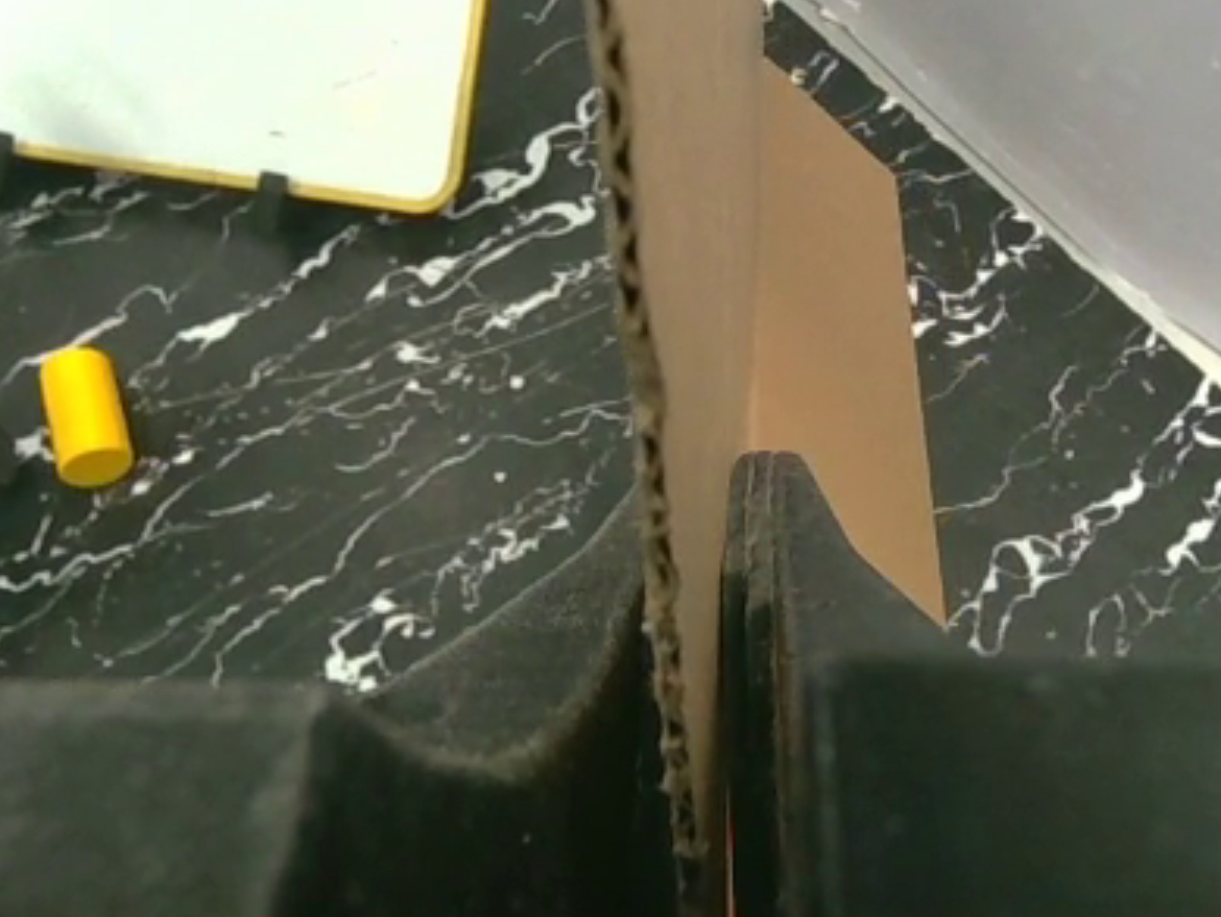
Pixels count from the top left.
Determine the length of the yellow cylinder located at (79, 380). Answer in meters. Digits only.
0.07
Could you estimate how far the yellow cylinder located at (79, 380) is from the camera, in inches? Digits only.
22
